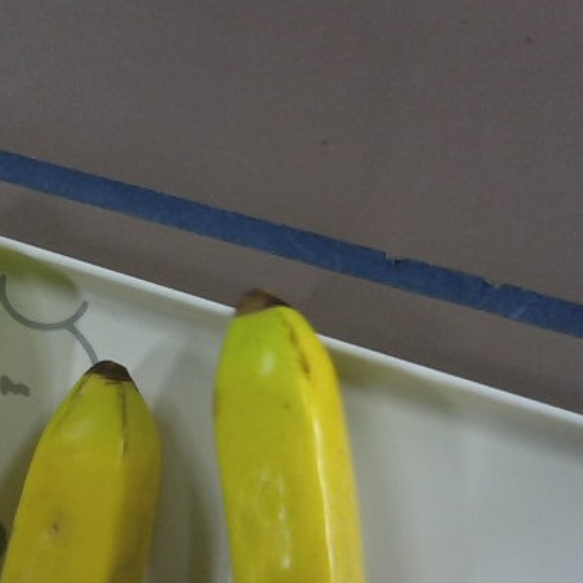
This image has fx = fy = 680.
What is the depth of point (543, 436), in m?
0.20
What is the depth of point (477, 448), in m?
0.20
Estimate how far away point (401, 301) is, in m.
0.21
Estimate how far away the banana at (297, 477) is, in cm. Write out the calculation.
Real span ≈ 3.3 cm
Edges: (223, 486), (352, 472)
Apparent span = √((352 − 223)² + (486 − 472)²) = 130 px
Distance = focal length × real span ÷ apparent span = 680 × 3.3 ÷ 130 = 17.3 cm
